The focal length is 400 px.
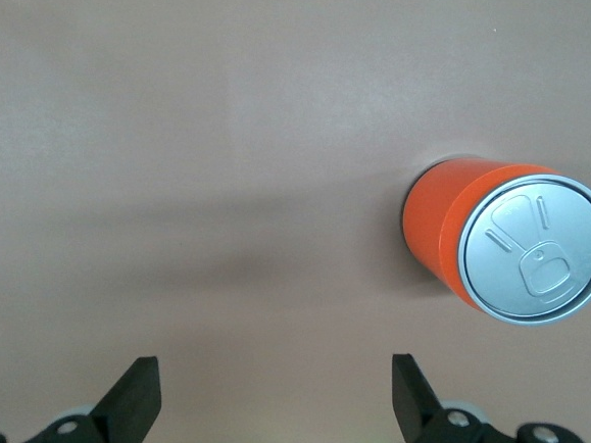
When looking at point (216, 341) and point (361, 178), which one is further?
point (216, 341)

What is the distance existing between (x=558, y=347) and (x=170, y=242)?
0.655m

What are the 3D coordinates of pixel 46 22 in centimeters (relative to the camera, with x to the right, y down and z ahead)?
(-35.4, -28.2, 55.9)

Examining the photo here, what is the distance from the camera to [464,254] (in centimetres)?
41.0

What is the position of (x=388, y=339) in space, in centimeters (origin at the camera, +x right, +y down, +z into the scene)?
(15.2, 19.3, 64.5)

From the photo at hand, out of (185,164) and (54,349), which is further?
(54,349)

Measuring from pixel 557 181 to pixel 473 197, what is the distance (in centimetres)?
8.3

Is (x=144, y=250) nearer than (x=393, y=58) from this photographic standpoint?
No

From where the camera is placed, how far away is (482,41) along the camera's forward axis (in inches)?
21.75

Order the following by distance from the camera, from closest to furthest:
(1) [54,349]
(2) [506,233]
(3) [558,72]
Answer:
(2) [506,233]
(3) [558,72]
(1) [54,349]

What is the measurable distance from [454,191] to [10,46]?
64.1 cm

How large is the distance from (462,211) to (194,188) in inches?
15.02

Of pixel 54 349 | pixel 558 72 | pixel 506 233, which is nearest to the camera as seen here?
pixel 506 233

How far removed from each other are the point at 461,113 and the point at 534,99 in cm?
10.8

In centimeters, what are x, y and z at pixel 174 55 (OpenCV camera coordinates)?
(-17.4, -23.8, 56.5)

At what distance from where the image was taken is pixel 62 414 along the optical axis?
0.681 meters

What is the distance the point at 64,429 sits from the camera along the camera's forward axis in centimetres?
11.6

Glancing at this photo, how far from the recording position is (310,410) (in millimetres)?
673

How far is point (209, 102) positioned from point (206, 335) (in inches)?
14.47

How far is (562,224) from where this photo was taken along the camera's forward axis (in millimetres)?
400

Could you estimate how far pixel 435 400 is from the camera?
0.377 ft

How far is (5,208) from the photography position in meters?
0.613

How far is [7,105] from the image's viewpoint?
1.911ft
